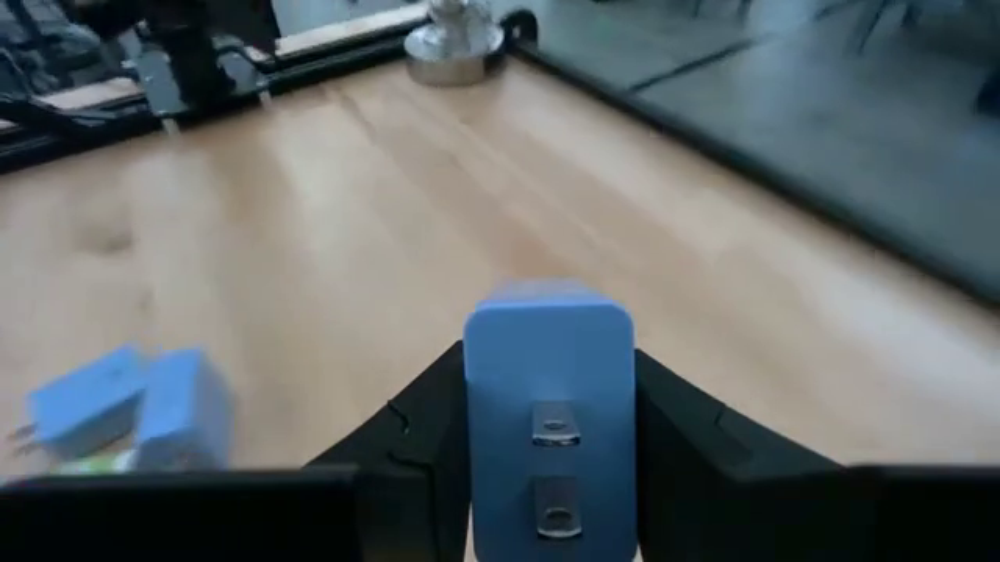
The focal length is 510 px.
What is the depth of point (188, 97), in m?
0.574
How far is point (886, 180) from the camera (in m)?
1.857
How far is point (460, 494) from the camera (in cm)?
7.9
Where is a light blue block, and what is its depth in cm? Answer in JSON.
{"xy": [185, 412], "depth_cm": 26.4}
